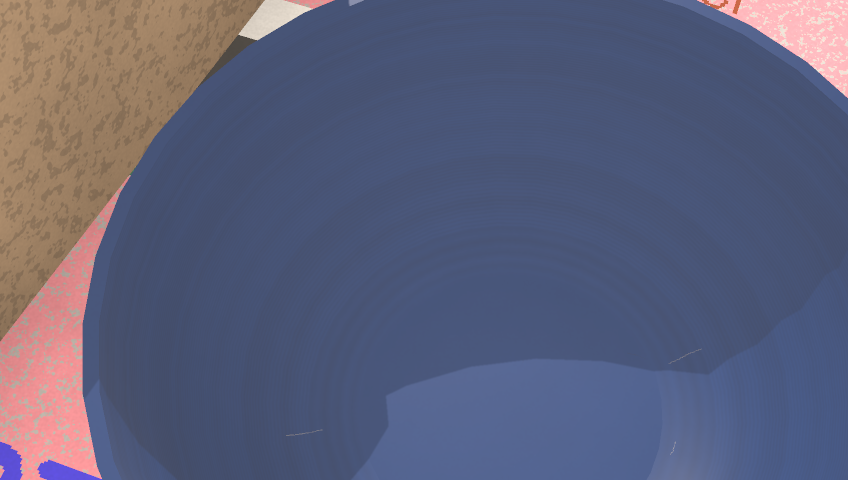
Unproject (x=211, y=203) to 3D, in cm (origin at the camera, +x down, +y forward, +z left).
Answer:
(-0.8, 27.7, 4.5)

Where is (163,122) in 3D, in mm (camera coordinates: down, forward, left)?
(-29, 327, 65)

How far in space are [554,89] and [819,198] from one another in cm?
6.4

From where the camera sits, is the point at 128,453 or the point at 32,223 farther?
the point at 32,223

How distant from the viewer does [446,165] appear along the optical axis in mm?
304

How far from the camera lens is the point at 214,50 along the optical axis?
0.335 metres

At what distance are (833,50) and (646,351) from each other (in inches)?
4.05

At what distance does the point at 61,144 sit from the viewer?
0.947ft

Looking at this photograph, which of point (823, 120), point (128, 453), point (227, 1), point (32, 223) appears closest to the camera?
point (128, 453)

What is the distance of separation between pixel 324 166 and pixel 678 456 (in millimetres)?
100

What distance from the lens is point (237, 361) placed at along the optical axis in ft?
0.913

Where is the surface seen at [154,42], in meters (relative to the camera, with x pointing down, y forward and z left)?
(-0.046, 0.306, 0.063)

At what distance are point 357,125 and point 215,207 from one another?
3.9cm

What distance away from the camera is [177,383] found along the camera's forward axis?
10.35 inches

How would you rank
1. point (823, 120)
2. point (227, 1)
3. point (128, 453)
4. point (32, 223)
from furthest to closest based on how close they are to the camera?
point (227, 1), point (32, 223), point (823, 120), point (128, 453)

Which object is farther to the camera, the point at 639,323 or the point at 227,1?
the point at 227,1

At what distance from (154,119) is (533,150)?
9.4 cm

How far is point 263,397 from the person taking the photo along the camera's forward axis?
0.919ft

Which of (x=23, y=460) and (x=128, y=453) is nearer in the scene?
(x=128, y=453)

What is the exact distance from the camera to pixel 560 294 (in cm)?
30.1

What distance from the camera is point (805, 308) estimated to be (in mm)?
277

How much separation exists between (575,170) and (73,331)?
0.122m

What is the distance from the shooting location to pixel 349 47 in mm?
285
